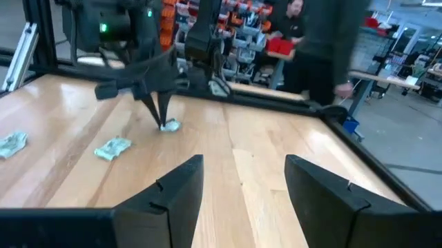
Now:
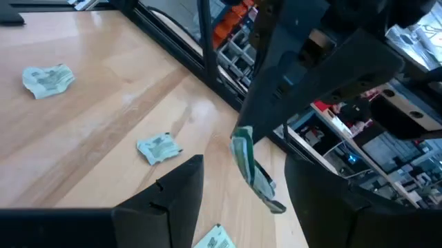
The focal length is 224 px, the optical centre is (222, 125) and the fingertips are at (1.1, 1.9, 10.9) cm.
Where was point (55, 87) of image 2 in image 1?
[16, 146]
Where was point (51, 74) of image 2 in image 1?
[9, 139]
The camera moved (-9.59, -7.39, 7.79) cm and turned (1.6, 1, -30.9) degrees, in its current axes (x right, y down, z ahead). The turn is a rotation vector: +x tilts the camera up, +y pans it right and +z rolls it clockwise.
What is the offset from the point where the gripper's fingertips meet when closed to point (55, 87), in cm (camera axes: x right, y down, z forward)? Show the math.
Match in image 1: (16, 146)
Lens distortion: small
Without the rotation = (16, 146) rotated by (-1.6, -1, 30.9) degrees = (27, 41)
Disparity in y = 41 - 87 = -46 px
Pixels from centre = 41 - 125 = -84 px
Depth = (focal length * move down - pixels from centre * move ahead) / disparity = (224 * (-7.39) - (-84) * 7.79) / (-46) = (-1655.36 - (-654.36)) / (-46) = -1001 / (-46) = 21.8 cm
Right of the camera ~ -16.4 cm
Down from the camera ~ -3.7 cm
Offset = (right, down, depth) - fingertips = (-16.4, -3.7, 21.8) - (1.1, 1.9, 10.9) = (-17.5, -5.6, 10.9) cm
Between the fingers? no
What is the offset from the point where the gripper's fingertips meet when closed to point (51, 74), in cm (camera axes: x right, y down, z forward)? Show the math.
Match in image 1: (9, 139)
Lens distortion: small
Without the rotation = (9, 139) rotated by (-1.6, -1, 30.9) degrees = (24, 31)
Disparity in y = 31 - 74 = -43 px
Pixels from centre = 31 - 125 = -94 px
Depth = (focal length * move down - pixels from centre * move ahead) / disparity = (224 * (-7.39) - (-94) * 7.79) / (-43) = (-1655.36 - (-732.26)) / (-43) = -923.1 / (-43) = 21.5 cm
Right of the camera ~ -16.6 cm
Down from the camera ~ -5.0 cm
Offset = (right, down, depth) - fingertips = (-16.6, -5.0, 21.5) - (1.1, 1.9, 10.9) = (-17.7, -6.9, 10.6) cm
Between the fingers? no
